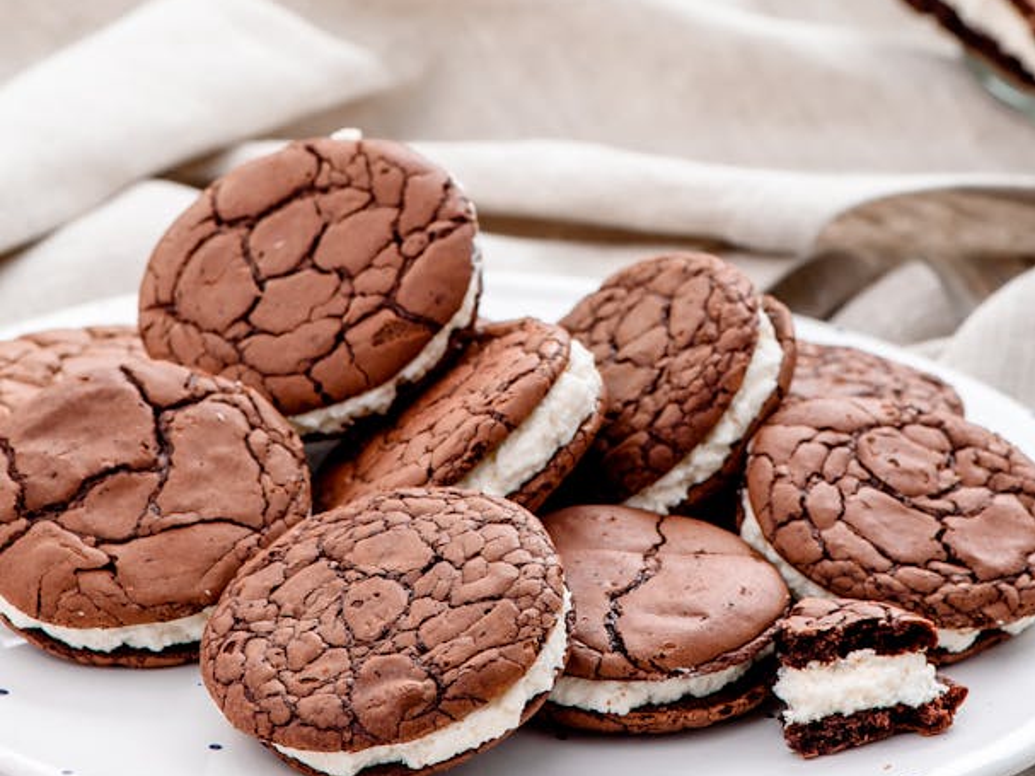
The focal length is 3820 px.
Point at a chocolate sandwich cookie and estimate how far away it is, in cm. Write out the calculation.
Pixel: (393, 637)
Opposite edges: (213, 694), (561, 579)
Span in pixels = sqrt((561 - 213)**2 + (694 - 579)**2) = 367 px
Actual span ~ 6.0 cm
Distance from the camera = focal length * actual span / span in pixels = 3820 * 6.0 / 367 = 62.5 cm
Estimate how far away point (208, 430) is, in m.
0.657
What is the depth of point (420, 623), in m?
0.621
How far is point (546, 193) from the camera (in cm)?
82.1
